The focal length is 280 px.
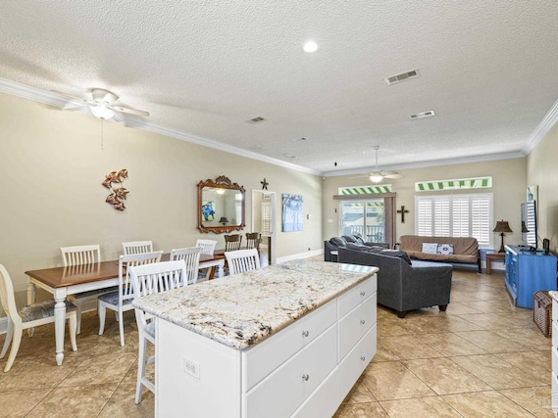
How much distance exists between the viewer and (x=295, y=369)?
139 cm

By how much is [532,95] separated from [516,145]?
10.1ft

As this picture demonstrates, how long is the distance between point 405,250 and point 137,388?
692 cm

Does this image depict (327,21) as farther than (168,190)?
No

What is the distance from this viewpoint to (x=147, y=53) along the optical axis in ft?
8.31

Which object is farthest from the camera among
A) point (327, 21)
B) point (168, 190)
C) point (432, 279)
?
point (168, 190)

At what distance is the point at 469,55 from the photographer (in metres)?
2.60

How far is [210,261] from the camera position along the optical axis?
3927 mm

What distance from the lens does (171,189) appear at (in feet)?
15.8

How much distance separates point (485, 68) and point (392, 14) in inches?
56.2

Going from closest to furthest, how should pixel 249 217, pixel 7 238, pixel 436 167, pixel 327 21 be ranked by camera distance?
pixel 327 21
pixel 7 238
pixel 249 217
pixel 436 167

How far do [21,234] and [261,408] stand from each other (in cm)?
365

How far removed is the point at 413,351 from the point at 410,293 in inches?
40.3

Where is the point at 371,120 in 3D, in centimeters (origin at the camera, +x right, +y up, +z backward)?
(142, 136, -435)

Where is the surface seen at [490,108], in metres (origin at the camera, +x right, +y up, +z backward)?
(2.88, 1.38, -3.89)

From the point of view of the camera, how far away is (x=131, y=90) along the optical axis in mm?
3284

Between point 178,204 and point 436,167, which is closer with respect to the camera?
point 178,204

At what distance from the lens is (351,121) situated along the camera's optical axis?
439cm

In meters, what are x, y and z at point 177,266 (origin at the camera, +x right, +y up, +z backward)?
(-0.83, -0.47, -2.25)

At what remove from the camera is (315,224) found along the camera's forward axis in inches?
361

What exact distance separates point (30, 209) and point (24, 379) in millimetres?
1957

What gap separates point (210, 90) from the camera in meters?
3.30

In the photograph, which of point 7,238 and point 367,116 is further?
point 367,116
